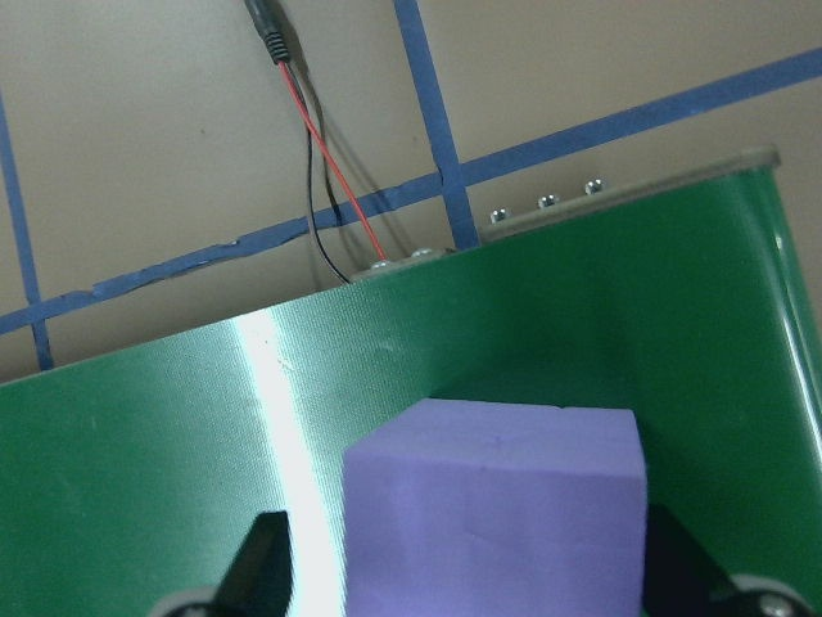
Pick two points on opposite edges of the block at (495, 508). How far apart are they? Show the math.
Actual size ≈ 6.3 cm
Edges: (344, 508), (647, 508)
Size in the image = 647 - 344 = 303 px
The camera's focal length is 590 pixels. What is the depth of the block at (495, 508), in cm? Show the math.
Depth = focal length · actual size / size in the image = 590 · 6.3 / 303 = 12.3 cm
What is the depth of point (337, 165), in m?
0.265
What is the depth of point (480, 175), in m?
0.245
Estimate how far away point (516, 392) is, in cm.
17.2
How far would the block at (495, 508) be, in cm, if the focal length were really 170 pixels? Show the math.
Depth = focal length · actual size / size in the image = 170 · 6.3 / 303 = 3.5 cm
